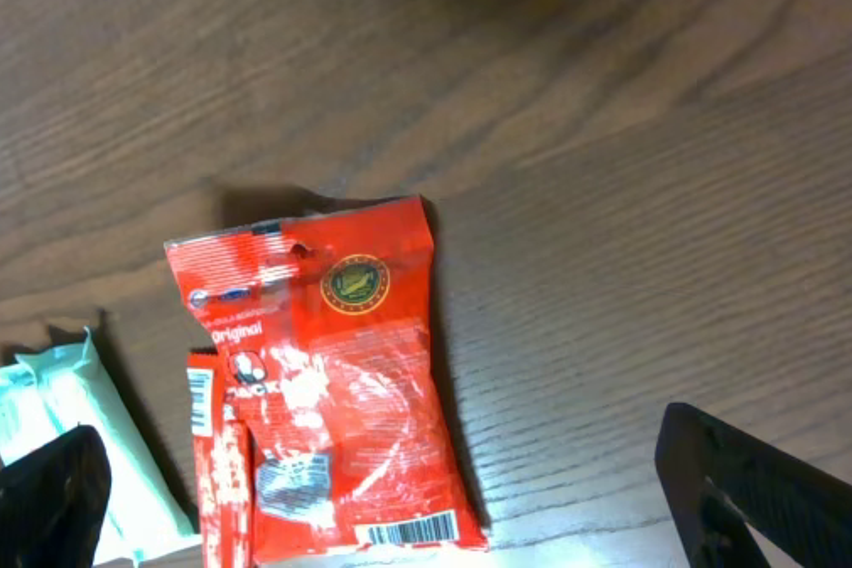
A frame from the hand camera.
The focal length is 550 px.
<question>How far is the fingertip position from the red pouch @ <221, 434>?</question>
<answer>0.196 meters</answer>
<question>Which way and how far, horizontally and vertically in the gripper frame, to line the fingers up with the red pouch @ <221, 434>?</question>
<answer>left 0.073 meters and down 0.118 meters</answer>
